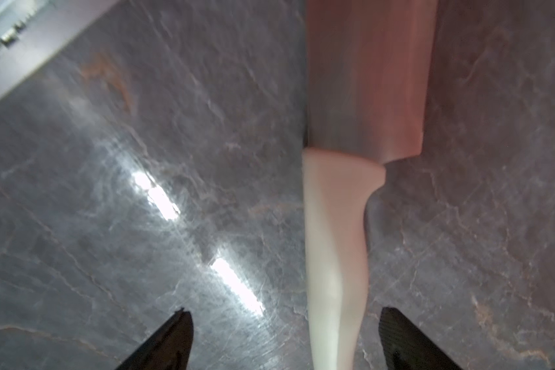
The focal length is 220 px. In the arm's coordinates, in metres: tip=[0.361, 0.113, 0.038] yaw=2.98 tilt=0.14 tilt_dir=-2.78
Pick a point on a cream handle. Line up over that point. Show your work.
Cream handle: at (342, 178)
Spot straight below the gripper: (281, 275)
Error right in the image ≈ 0.022 m
Error up in the image ≈ 0.056 m
Image right, in the arm's axes = (cos(yaw), sin(yaw)) = (cos(2.98), sin(2.98)) = (-0.987, 0.161)
Image up, in the arm's axes = (-sin(yaw), cos(yaw)) = (-0.161, -0.987)
Move = error right × image right + error up × image up = 0.022 × (-0.987, 0.161) + 0.056 × (-0.161, -0.987) = (-0.031, -0.052) m
New position = tip + move = (0.361, 0.113) + (-0.031, -0.052) = (0.330, 0.061) m
Distance to move = √((-0.031)² + (-0.052)²) = 0.061 m
Lined up before the move (within 0.02 m)? 0.061 ≥ 0.02, so no
